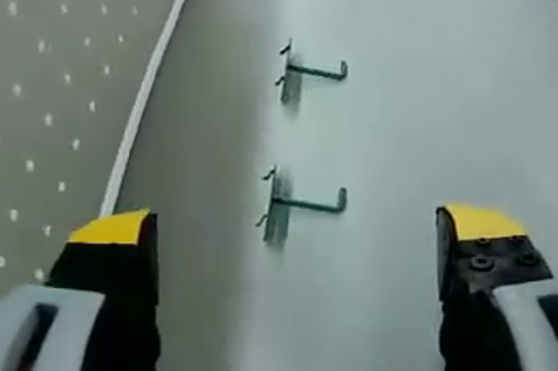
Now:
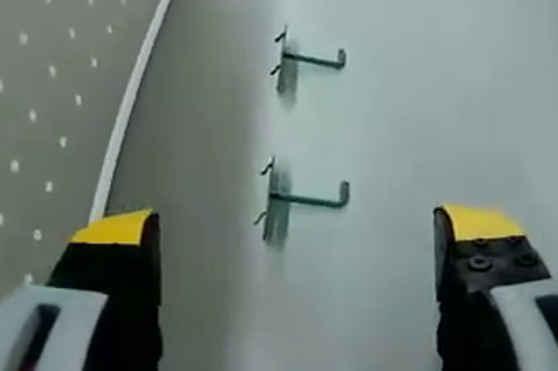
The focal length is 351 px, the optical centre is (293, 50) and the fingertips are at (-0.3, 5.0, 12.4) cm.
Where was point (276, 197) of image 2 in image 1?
[278, 201]
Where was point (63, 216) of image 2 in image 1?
[74, 214]
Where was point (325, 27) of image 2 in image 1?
[330, 38]
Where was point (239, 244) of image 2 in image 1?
[240, 245]
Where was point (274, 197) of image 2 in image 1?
[275, 202]
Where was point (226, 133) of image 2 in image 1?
[231, 140]
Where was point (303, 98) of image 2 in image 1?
[306, 108]
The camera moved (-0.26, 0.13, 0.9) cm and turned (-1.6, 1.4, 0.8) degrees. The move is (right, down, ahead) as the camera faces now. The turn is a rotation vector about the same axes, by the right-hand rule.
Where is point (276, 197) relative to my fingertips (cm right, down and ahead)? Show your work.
In image 1: (278, 201)
Lens distortion: small
Corrected for the turn = (278, 201) rotated by (1.6, -1.4, -0.8) degrees = (272, 190)
Shift in y = 190 - 197 = -7 px, too small to triangulate
Depth by eye ≈ 16.6 cm
Right of the camera ≈ -0.8 cm
Down from the camera ≈ 7.4 cm
Offset = (right, down, depth) - fingertips = (-0.8, 7.4, 16.6) - (-0.3, 5.0, 12.4) = (-0.5, 2.4, 4.2) cm
Would the fingertips close on that exact spot? no
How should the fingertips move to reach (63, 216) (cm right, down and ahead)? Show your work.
In image 1: (74, 214)
Lens distortion: too large to triangulate
Depth by eye ≈ 13.8 cm
Right of the camera ≈ -11.9 cm
Down from the camera ≈ 8.6 cm
Offset = (right, down, depth) - fingertips = (-11.9, 8.6, 13.8) - (-0.3, 5.0, 12.4) = (-11.6, 3.6, 1.4) cm
Would the fingertips close on that exact spot? no
